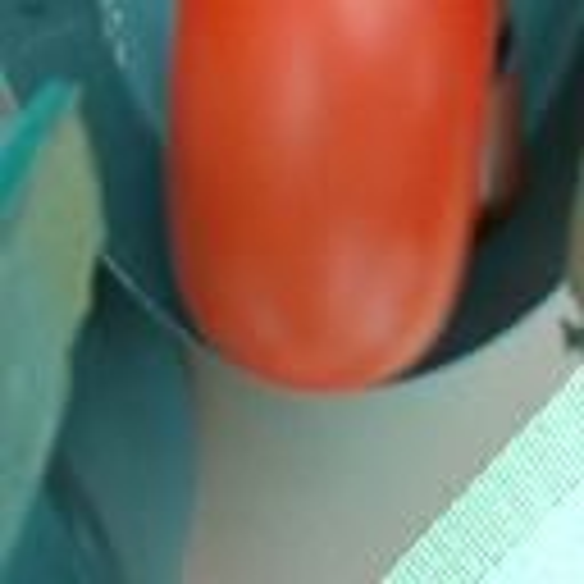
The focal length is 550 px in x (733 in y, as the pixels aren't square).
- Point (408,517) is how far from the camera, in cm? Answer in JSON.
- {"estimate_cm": 23.3}
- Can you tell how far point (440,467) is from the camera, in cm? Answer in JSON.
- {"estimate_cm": 22.8}
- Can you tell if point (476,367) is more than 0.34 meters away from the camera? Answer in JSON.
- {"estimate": false}
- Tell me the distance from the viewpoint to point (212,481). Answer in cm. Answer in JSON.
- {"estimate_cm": 20.6}
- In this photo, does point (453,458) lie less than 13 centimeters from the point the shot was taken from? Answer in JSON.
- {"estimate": false}
